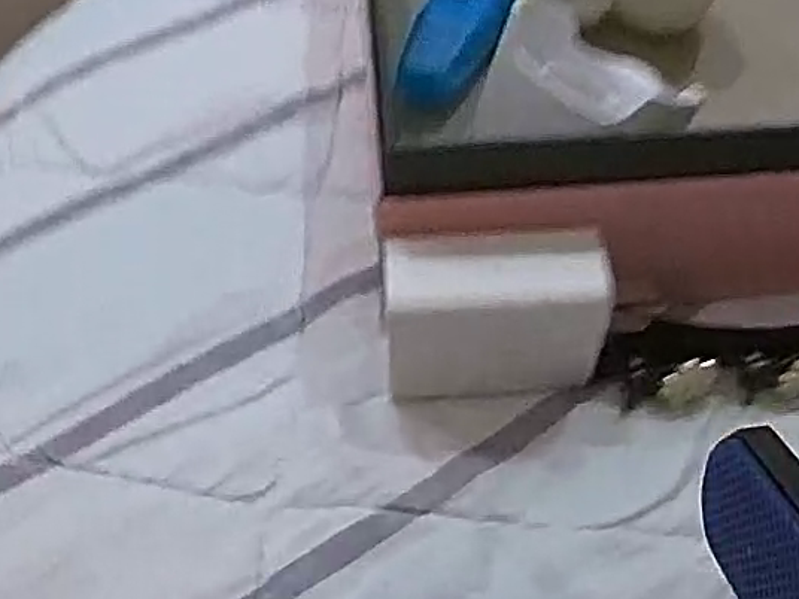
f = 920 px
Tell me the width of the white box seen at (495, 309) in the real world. For the white box seen at (495, 309), the width is 5.0 centimeters.
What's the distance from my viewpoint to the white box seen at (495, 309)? The range from the camera to the white box seen at (495, 309) is 18.9 centimeters.
